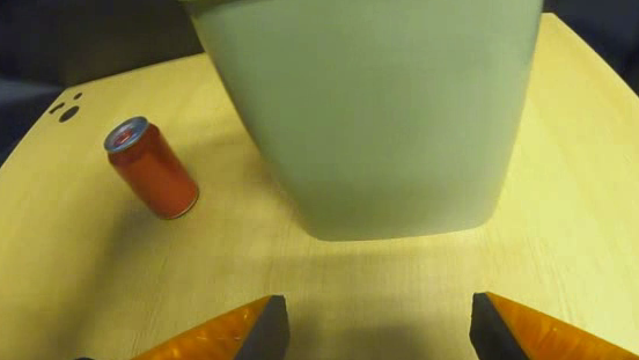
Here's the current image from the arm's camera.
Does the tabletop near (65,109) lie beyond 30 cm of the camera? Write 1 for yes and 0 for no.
1
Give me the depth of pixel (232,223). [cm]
approximately 36.4 cm
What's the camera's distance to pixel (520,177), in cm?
approximately 29.5 cm
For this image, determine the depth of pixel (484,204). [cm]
approximately 25.6 cm
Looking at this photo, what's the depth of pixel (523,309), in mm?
approximately 118 mm
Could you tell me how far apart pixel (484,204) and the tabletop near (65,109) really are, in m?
approximately 0.848 m
